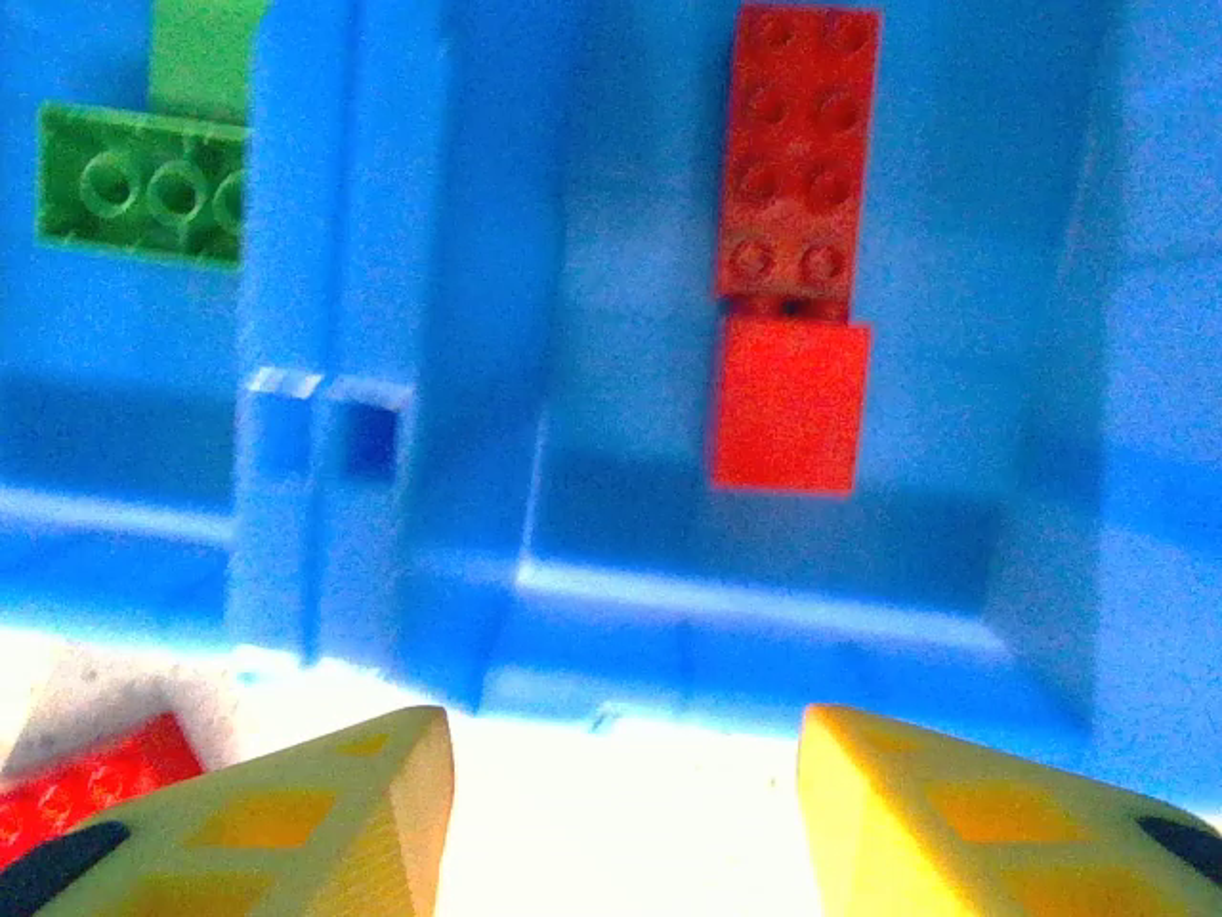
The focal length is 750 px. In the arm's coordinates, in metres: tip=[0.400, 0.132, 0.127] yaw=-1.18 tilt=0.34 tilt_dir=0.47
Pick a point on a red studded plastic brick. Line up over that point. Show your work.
Red studded plastic brick: pixel (804, 58)
Where the gripper would land: (634, 546)
Error right in the picture: about 0.040 m
Error up in the picture: about 0.115 m
Picture right, in the arm's axes = (cos(yaw), sin(yaw)) = (cos(-1.18), sin(-1.18)) = (0.381, -0.925)
Picture up, in the arm's axes = (-sin(yaw), cos(yaw)) = (0.925, 0.381)
Move = error right * picture right + error up * picture up = 0.040 * (0.381, -0.925) + 0.115 * (0.925, 0.381) = (0.122, 0.007) m
Target = tip + move = (0.400, 0.132) + (0.122, 0.007) = (0.522, 0.139) m
Length of the move = sqrt(0.122^2 + 0.007^2) = 0.122 m
Lined up before the move (within 0.02 m)? 0.122 >= 0.02, so no
